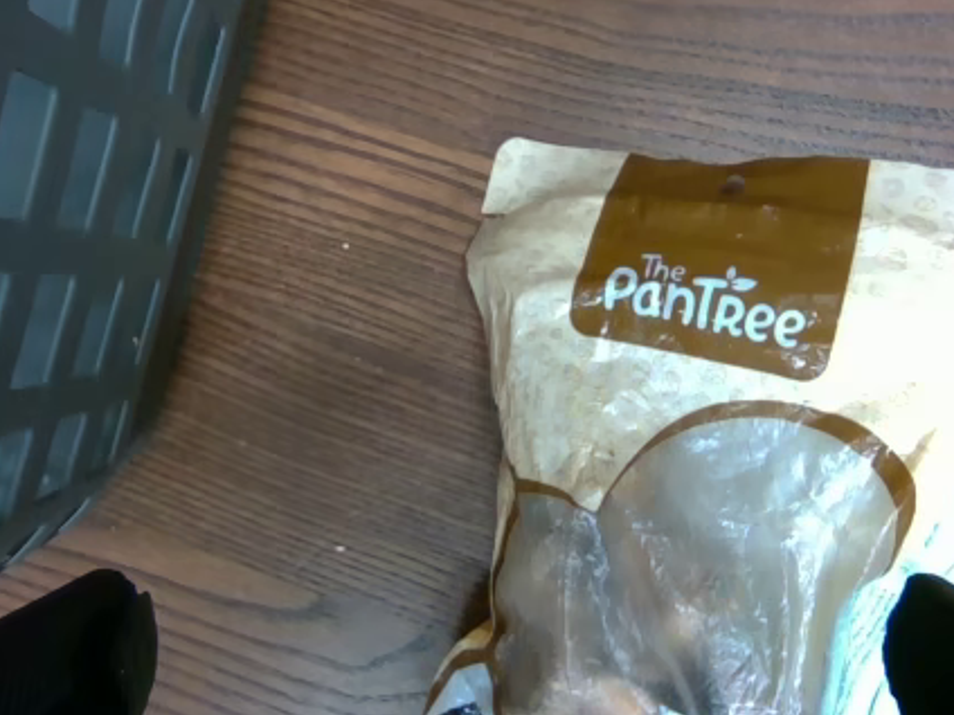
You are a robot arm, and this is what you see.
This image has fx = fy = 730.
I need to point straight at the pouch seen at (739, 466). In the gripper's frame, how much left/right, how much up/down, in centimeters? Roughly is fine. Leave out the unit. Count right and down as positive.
6, 4

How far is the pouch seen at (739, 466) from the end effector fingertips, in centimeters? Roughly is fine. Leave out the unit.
12

